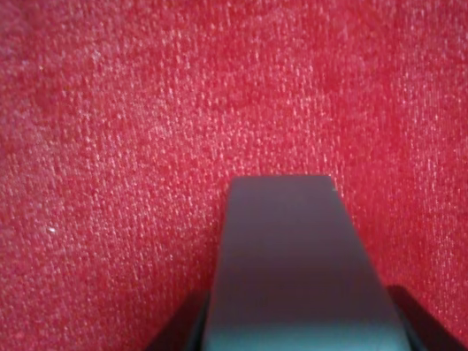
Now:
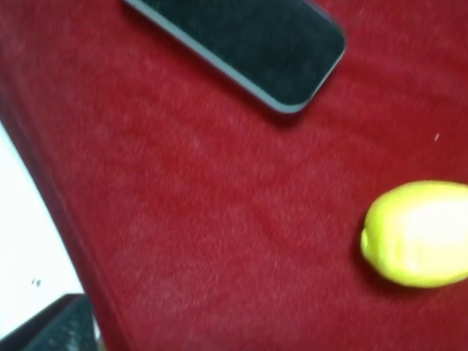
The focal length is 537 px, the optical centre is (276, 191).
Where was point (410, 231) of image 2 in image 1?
out of view
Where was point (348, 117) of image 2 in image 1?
out of view
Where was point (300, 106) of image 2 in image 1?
out of view
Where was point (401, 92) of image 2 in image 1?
out of view
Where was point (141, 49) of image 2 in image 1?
out of view
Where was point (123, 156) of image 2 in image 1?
out of view
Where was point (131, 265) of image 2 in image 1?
out of view
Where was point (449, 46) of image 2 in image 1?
out of view
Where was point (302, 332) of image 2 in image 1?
out of view
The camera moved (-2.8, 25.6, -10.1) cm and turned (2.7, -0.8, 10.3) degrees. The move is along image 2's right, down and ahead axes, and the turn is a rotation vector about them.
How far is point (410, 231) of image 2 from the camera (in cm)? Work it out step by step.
Match in image 1: out of view, so can't triangulate
Depth by eye ≈ 29.8 cm
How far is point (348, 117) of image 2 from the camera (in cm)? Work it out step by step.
Match in image 1: out of view, so can't triangulate
Depth by eye ≈ 33.7 cm
